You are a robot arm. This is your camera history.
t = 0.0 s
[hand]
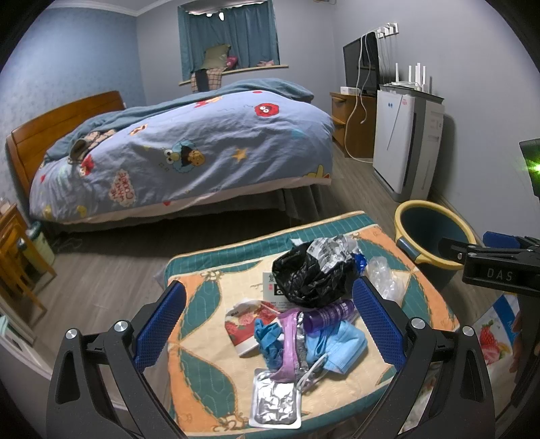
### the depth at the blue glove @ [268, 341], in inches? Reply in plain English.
Measured from the camera, the blue glove @ [268, 341] is 9.7 in away.

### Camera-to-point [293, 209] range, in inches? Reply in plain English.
The camera sees point [293, 209] at a depth of 27.6 in.

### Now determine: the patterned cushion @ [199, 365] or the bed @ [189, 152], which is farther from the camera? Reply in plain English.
Given the patterned cushion @ [199, 365] and the bed @ [189, 152], the farther one from the lens is the bed.

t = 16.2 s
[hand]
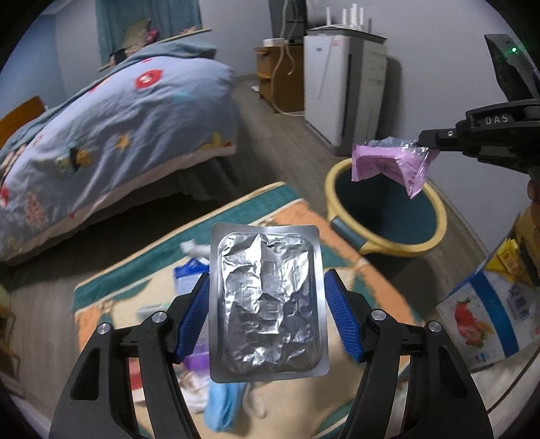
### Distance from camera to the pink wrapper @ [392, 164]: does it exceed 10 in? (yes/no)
No.

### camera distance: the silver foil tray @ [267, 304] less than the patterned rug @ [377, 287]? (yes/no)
Yes.

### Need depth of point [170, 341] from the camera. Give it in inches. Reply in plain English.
Point [170, 341] lies at roughly 2.4 in from the camera.

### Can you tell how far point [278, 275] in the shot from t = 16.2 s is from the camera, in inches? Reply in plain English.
The camera is separated from point [278, 275] in the shot from t = 16.2 s by 4.5 in.

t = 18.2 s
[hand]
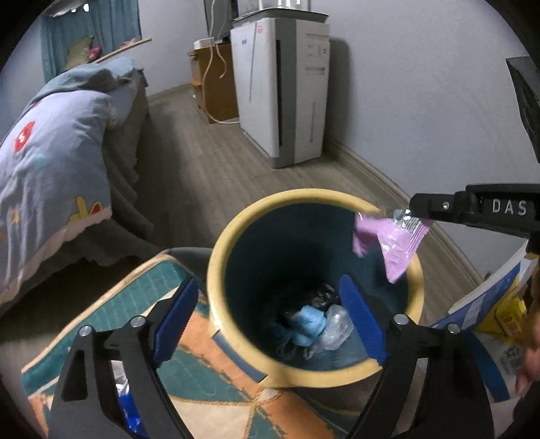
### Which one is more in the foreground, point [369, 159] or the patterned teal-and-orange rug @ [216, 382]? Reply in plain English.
In this photo, of point [369, 159] and the patterned teal-and-orange rug @ [216, 382], the one closer to the camera is the patterned teal-and-orange rug @ [216, 382].

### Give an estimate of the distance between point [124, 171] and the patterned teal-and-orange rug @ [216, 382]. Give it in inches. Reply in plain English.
The distance separating point [124, 171] and the patterned teal-and-orange rug @ [216, 382] is roughly 24.0 in.

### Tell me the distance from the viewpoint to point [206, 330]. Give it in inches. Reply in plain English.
In camera coordinates, point [206, 330] has a depth of 8.0 in.

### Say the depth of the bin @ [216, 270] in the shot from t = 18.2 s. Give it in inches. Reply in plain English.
Along the camera's viewing axis, the bin @ [216, 270] in the shot from t = 18.2 s is 8.8 in out.

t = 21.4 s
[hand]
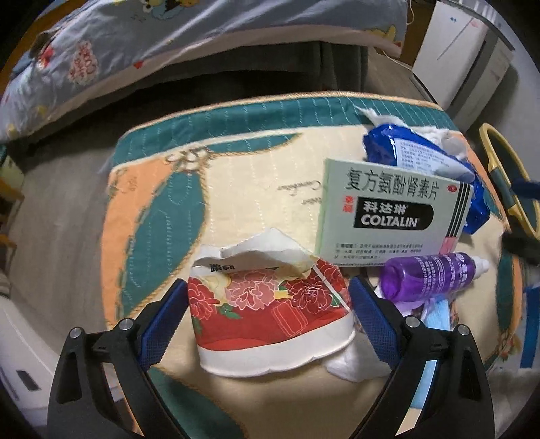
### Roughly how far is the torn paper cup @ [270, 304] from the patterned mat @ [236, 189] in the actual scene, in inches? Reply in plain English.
The Euclidean distance from the torn paper cup @ [270, 304] to the patterned mat @ [236, 189] measures 4.0 in.

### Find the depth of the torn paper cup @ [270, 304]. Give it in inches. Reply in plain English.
The torn paper cup @ [270, 304] is at a depth of 4.0 in.

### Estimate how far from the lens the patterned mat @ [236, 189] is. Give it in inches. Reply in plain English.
In camera coordinates, the patterned mat @ [236, 189] has a depth of 6.7 in.

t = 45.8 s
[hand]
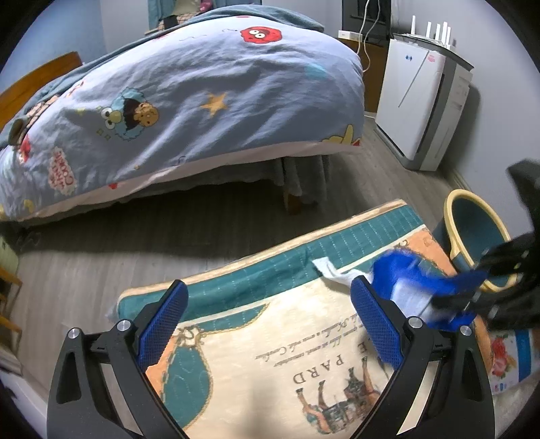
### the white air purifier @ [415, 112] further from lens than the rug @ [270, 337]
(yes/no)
Yes.

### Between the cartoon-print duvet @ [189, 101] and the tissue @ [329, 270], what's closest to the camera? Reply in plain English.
Comparing how far the cartoon-print duvet @ [189, 101] and the tissue @ [329, 270] are from the camera, the nearer is the tissue.

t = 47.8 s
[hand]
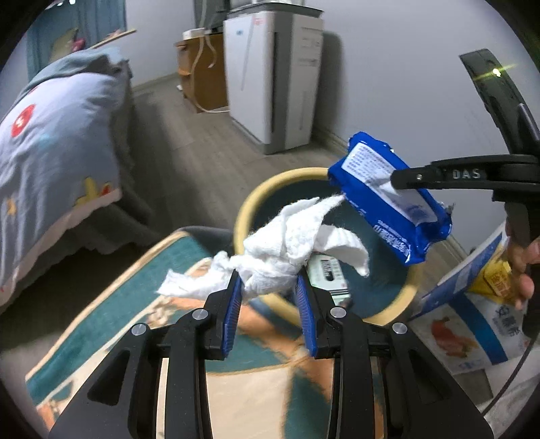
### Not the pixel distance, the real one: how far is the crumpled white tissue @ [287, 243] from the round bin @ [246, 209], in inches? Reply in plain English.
The vector from the crumpled white tissue @ [287, 243] to the round bin @ [246, 209] has a length of 7.0 in.

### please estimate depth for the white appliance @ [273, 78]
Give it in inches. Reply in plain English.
Looking through the camera, the white appliance @ [273, 78] is about 22.3 in away.

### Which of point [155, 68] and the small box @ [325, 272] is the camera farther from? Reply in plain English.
For point [155, 68] versus the small box @ [325, 272], the deeper object is point [155, 68].

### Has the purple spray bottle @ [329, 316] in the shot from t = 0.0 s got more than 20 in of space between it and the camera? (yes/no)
No.

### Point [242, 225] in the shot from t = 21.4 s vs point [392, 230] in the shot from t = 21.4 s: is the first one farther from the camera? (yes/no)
Yes.

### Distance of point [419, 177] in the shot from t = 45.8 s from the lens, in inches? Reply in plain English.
The depth of point [419, 177] in the shot from t = 45.8 s is 29.6 in.

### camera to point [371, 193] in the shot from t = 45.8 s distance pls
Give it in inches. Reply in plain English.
Along the camera's viewing axis, point [371, 193] in the shot from t = 45.8 s is 26.9 in out.

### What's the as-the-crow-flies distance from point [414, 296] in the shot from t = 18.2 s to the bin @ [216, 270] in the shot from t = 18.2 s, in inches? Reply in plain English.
The distance separating point [414, 296] in the shot from t = 18.2 s and the bin @ [216, 270] in the shot from t = 18.2 s is roughly 9.2 in.

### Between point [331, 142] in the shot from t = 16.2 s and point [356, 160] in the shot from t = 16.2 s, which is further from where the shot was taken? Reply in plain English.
Comparing point [331, 142] in the shot from t = 16.2 s and point [356, 160] in the shot from t = 16.2 s, the more distant object is point [331, 142] in the shot from t = 16.2 s.

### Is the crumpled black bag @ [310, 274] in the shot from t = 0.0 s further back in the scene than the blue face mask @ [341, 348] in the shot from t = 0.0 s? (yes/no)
Yes.

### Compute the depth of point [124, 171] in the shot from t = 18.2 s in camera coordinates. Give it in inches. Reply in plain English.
The depth at point [124, 171] in the shot from t = 18.2 s is 20.0 in.

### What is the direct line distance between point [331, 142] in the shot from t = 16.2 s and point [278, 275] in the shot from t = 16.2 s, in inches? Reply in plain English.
The direct distance between point [331, 142] in the shot from t = 16.2 s and point [278, 275] in the shot from t = 16.2 s works out to 37.6 in.

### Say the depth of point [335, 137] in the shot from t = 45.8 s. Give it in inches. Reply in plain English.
The distance between the lens and point [335, 137] in the shot from t = 45.8 s is 12.8 in.

